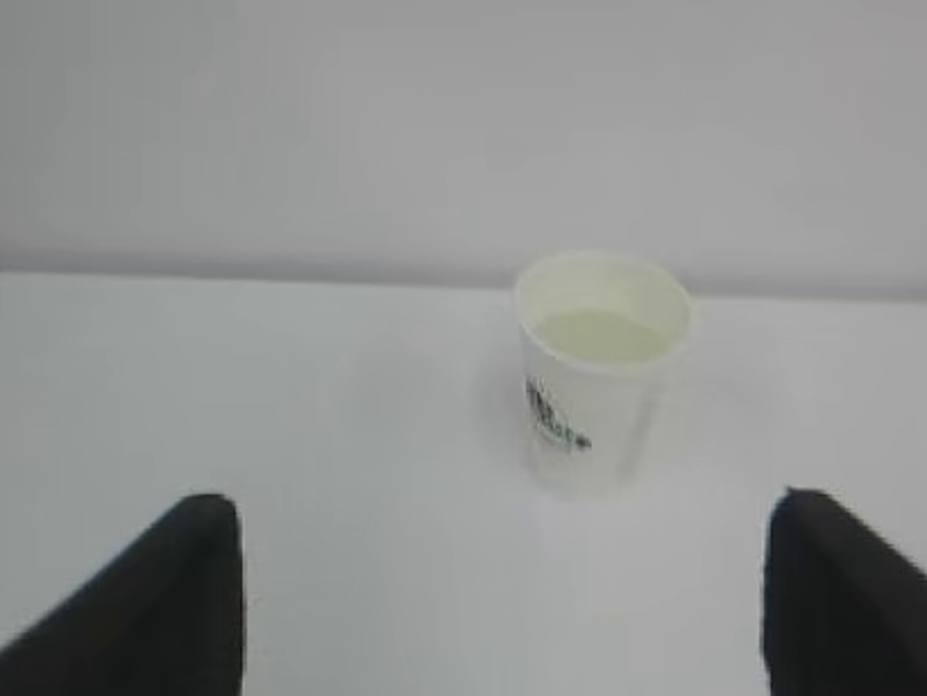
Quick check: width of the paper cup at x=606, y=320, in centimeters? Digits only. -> 7
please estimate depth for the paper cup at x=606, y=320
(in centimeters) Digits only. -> 56
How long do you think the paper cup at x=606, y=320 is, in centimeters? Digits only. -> 12
